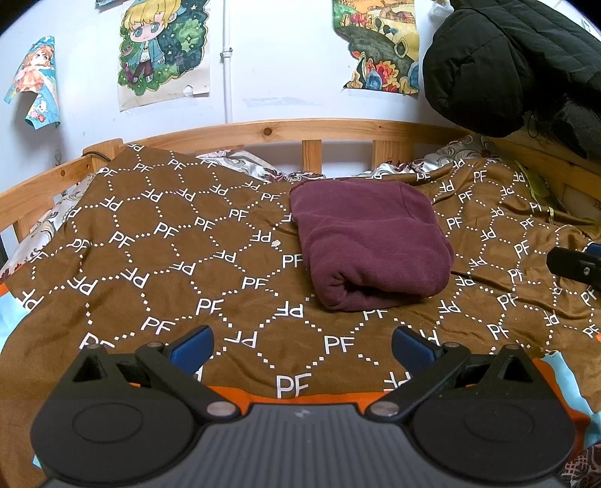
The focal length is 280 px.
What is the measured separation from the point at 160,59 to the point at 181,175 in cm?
38.6

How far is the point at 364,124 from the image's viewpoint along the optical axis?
2.056ft

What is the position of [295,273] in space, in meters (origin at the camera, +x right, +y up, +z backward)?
(-0.011, -0.019, -0.381)

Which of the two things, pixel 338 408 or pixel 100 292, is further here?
pixel 100 292

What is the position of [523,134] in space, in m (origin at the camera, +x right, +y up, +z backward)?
(0.588, 0.335, -0.511)

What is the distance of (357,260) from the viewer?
0.951 ft

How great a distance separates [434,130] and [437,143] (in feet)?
0.136

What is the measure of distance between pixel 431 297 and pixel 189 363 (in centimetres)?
30.7

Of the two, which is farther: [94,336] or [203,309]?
[203,309]

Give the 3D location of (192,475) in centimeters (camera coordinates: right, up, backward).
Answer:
(-2.0, -4.0, -3.7)

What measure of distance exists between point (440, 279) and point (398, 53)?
2.230 feet

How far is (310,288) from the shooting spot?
0.356 meters

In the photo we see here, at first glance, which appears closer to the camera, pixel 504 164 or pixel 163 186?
pixel 163 186

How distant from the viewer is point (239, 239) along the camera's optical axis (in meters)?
0.437

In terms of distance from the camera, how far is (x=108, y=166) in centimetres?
37.6

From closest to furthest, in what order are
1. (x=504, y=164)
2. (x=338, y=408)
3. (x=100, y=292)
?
(x=338, y=408) → (x=100, y=292) → (x=504, y=164)

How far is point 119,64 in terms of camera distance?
1.560 feet

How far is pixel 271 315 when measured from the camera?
1.007ft

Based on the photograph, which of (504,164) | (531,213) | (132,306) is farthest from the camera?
(504,164)

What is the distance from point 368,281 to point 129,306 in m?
0.263

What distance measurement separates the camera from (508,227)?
40.1 cm

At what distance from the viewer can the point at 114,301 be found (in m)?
0.248

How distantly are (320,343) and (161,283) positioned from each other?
7.95 inches
